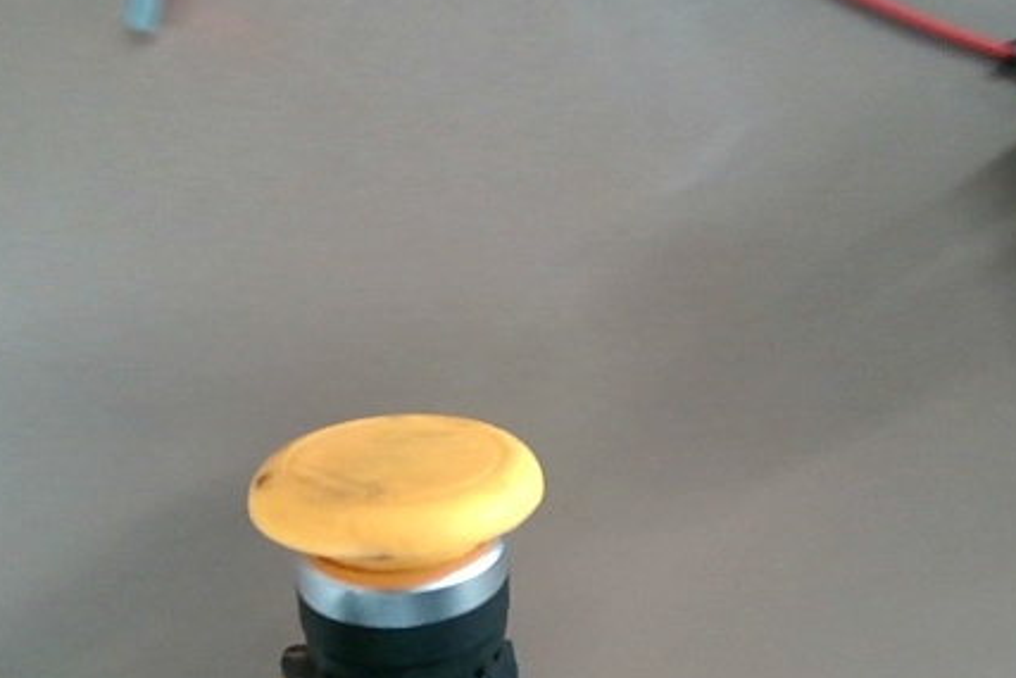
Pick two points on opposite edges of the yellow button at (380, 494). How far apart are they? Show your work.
Physical span ≈ 3.9 cm
Opposite edges: (251, 494), (541, 494)
Span in pixels = 541 - 251 = 290 px
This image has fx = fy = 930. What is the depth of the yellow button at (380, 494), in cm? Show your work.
Distance from the camera = focal length · physical span / span in pixels = 930 · 3.9 / 290 = 12.5 cm
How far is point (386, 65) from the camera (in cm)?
21.8
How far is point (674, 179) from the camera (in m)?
0.231
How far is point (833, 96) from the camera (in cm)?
22.9
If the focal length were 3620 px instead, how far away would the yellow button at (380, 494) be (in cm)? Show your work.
Distance from the camera = focal length · physical span / span in pixels = 3620 · 3.9 / 290 = 48.7 cm
